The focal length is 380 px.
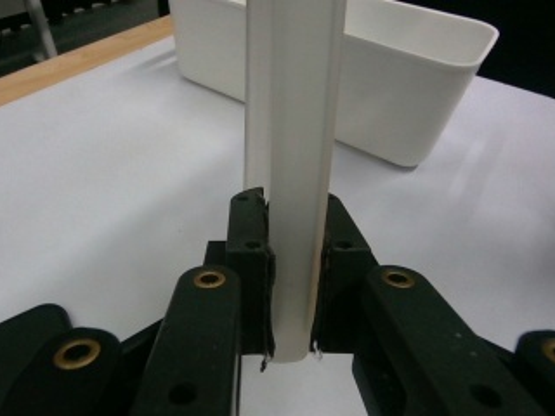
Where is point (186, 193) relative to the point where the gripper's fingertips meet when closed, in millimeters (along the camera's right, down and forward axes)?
(-69, -19, 165)

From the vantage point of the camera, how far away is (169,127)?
0.336 meters

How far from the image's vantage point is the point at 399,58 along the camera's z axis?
0.265 m

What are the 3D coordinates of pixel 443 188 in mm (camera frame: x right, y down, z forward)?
(131, -16, 312)

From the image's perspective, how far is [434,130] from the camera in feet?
0.967

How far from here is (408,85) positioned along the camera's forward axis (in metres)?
0.274

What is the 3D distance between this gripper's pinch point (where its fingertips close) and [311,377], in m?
0.116

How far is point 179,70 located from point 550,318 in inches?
14.64

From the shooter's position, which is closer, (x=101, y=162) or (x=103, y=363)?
(x=103, y=363)

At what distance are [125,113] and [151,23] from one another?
27.9 cm

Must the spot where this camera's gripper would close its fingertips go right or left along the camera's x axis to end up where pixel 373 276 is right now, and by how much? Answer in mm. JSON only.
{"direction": "right", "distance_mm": 19}

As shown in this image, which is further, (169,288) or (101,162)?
(101,162)

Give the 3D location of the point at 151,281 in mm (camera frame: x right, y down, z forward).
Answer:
(-77, 45, 223)

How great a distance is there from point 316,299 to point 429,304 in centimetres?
2.5

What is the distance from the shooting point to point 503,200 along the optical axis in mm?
309

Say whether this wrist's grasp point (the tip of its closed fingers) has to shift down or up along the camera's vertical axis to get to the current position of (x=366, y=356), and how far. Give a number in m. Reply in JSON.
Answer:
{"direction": "down", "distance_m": 0.022}

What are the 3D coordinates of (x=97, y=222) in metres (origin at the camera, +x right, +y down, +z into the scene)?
(-0.124, 0.010, 0.251)

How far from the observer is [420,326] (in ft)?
0.206

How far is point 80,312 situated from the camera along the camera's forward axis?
20.4 centimetres

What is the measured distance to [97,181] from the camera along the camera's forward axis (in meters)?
0.279

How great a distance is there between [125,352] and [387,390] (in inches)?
1.80

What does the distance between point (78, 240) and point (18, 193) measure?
0.071m

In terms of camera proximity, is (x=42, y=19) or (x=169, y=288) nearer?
(x=169, y=288)

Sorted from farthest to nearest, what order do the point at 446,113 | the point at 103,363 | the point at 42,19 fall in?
the point at 42,19
the point at 446,113
the point at 103,363

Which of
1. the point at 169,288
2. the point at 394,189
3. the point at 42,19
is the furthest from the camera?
the point at 42,19

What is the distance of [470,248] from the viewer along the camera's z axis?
27.0cm

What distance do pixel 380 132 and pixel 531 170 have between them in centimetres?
14.1
